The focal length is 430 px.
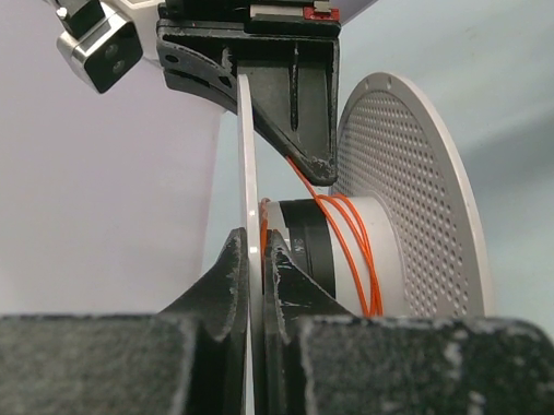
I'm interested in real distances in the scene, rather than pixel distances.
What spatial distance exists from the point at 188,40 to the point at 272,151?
0.514m

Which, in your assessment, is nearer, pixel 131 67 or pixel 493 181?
pixel 131 67

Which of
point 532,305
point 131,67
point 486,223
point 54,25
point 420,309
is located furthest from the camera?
point 54,25

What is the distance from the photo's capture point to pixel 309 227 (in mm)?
190

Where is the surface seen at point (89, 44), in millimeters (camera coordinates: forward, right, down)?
(241, -110, -95)

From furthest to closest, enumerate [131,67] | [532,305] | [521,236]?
[521,236] > [532,305] > [131,67]

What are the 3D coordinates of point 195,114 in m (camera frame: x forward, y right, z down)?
(0.916, -0.179, -0.204)

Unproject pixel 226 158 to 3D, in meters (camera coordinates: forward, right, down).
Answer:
(0.870, -0.103, -0.100)

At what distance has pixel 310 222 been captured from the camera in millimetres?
193

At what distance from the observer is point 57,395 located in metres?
0.031

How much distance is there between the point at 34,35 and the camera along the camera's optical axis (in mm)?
716

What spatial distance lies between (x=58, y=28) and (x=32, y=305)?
0.496 meters

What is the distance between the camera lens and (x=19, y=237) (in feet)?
1.974

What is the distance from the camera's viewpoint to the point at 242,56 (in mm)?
245

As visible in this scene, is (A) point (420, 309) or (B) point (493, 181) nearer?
(A) point (420, 309)

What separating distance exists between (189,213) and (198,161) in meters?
0.122

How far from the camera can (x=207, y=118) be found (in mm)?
936

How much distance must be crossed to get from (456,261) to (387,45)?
22.16 inches

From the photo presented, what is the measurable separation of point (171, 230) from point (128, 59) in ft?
1.771

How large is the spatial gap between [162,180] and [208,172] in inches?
4.52

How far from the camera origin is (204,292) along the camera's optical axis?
9.2 centimetres

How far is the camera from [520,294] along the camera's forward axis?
1.251 ft

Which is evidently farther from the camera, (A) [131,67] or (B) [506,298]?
(B) [506,298]
